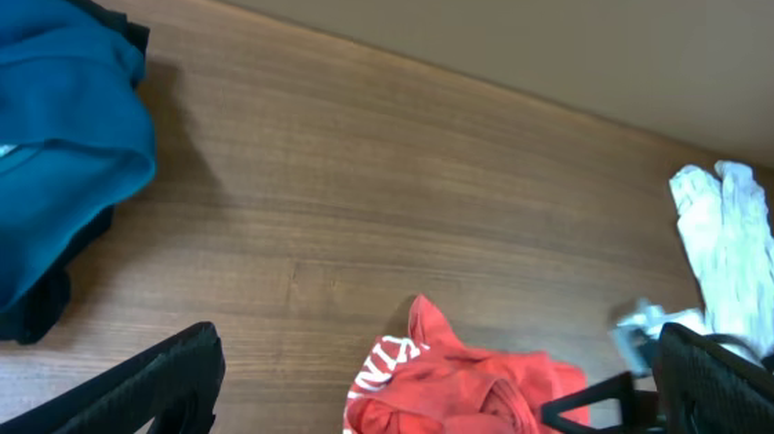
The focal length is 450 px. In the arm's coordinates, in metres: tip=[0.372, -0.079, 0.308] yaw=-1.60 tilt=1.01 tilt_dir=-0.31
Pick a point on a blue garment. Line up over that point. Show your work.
Blue garment: at (75, 119)
Spot straight below the gripper: (274, 404)
Offset right in the picture: about -0.160 m
Offset up in the picture: about 0.152 m
Picture right, in the arm's axes = (cos(yaw), sin(yaw)) = (cos(-1.60), sin(-1.60)) = (-0.029, -1.000)
Picture up, in the arm's axes = (-sin(yaw), cos(yaw)) = (1.000, -0.029)
Move = offset right * picture right + offset up * picture up = -0.160 * (-0.029, -1.000) + 0.152 * (1.000, -0.029) = (0.157, 0.156) m
New position = tip + move = (0.372, -0.079) + (0.157, 0.156) = (0.529, 0.077) m
Distance to move = sqrt(0.157^2 + 0.156^2) = 0.221 m
Lined up before moving (within 0.02 m)? 0.221 >= 0.02, so no
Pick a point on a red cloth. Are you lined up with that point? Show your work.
Red cloth: at (433, 386)
Spot straight below the gripper: (274, 404)
Offset right in the picture: about 0.120 m
Offset up in the picture: about 0.016 m
Picture right, in the arm's axes = (cos(yaw), sin(yaw)) = (cos(-1.60), sin(-1.60)) = (-0.029, -1.000)
Picture up, in the arm's axes = (-sin(yaw), cos(yaw)) = (1.000, -0.029)
Move = offset right * picture right + offset up * picture up = 0.120 * (-0.029, -1.000) + 0.016 * (1.000, -0.029) = (0.013, -0.120) m
New position = tip + move = (0.372, -0.079) + (0.013, -0.120) = (0.385, -0.199) m
Distance to move = sqrt(0.013^2 + (-0.120)^2) = 0.121 m
Lined up (within 0.02 m)? 0.121 >= 0.02, so no
